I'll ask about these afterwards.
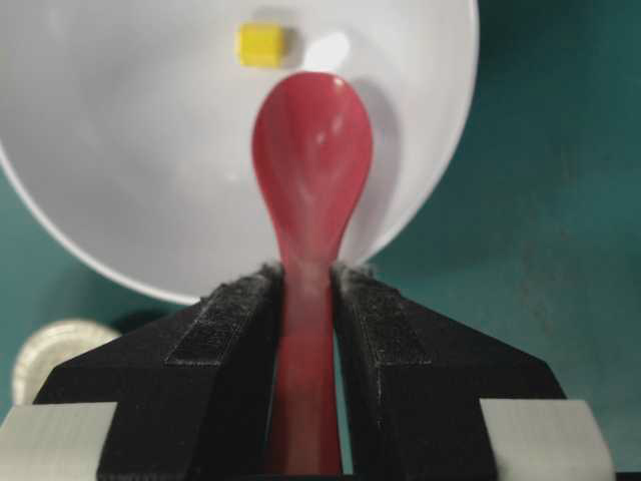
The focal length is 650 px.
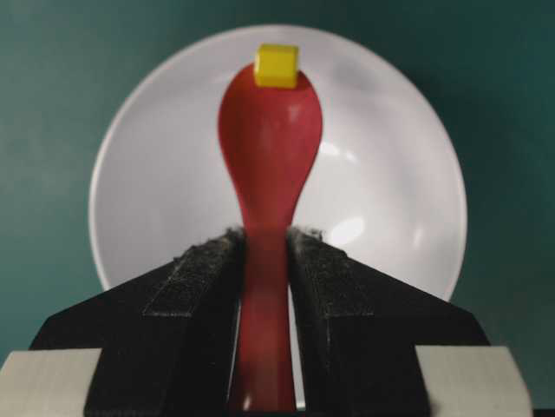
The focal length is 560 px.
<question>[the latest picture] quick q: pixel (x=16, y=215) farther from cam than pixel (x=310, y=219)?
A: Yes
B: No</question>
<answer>A</answer>
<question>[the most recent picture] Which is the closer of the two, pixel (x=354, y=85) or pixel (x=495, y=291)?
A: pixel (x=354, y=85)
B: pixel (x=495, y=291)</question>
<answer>A</answer>
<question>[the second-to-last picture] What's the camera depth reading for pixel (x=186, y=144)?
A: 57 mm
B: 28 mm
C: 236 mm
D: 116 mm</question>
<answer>C</answer>
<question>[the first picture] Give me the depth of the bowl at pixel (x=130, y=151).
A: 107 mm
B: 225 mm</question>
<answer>B</answer>
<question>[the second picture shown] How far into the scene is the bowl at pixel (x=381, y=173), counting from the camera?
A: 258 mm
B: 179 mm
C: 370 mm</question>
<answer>A</answer>
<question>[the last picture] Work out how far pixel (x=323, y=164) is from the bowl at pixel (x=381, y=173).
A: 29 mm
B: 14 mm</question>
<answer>A</answer>
